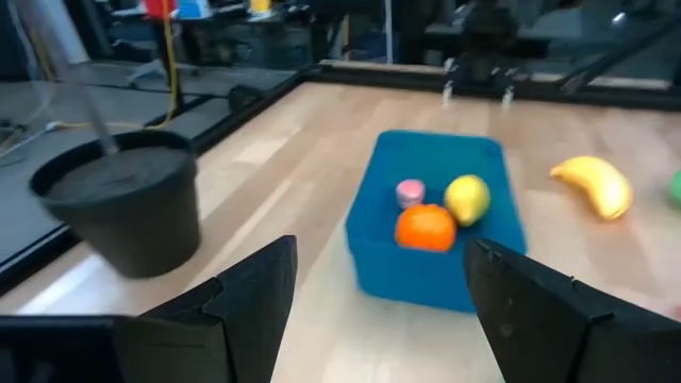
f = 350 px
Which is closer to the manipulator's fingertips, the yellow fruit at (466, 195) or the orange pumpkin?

The orange pumpkin

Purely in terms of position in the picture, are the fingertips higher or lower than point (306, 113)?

Lower

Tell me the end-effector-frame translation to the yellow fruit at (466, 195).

Right by 106 mm, down by 57 mm, forward by 213 mm

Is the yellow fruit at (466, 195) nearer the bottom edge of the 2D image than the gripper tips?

No

